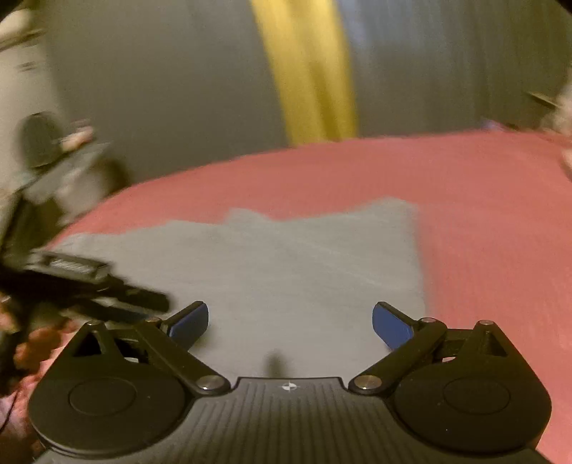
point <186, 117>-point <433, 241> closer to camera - point <433, 241>
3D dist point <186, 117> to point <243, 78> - 14.4 inches
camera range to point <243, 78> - 41.1 inches
